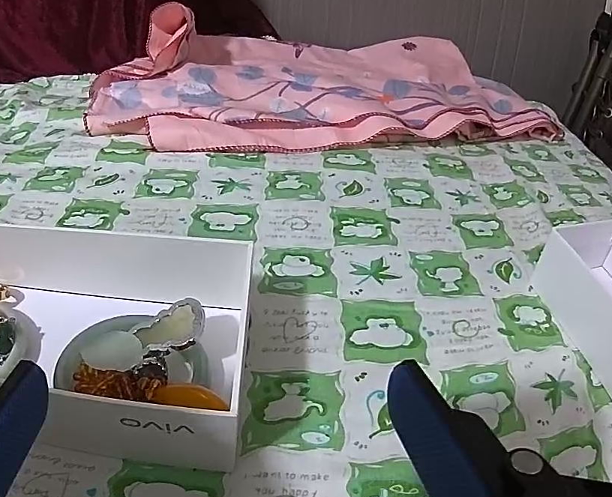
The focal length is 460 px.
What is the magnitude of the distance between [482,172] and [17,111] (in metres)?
0.487

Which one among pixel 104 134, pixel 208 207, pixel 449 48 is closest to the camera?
pixel 208 207

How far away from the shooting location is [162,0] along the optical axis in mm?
493

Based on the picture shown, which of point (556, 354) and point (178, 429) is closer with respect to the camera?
point (178, 429)

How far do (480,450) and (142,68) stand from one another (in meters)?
0.530

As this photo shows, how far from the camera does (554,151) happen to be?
0.475m

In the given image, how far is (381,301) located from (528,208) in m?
0.190

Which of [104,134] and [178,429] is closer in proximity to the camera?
[178,429]

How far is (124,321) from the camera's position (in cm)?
20.8

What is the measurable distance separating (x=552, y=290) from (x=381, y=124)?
216 mm

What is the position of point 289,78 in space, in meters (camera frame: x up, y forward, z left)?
(0.202, 0.524, 0.014)

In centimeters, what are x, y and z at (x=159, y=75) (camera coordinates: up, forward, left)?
(20.7, 50.1, 16.8)

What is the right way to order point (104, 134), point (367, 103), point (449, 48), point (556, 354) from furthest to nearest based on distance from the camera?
point (449, 48) → point (367, 103) → point (104, 134) → point (556, 354)

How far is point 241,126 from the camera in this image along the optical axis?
1.268ft

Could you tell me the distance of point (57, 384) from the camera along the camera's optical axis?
17.5 cm

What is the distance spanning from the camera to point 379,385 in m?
0.209

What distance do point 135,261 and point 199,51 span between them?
18.67 inches

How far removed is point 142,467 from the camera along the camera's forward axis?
0.160 m

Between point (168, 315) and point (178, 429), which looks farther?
point (168, 315)

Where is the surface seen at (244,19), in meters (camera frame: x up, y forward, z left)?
(0.366, 0.670, 0.085)

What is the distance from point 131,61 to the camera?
0.493 m

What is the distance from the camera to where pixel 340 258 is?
0.928ft

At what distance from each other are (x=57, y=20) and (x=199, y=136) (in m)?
0.329
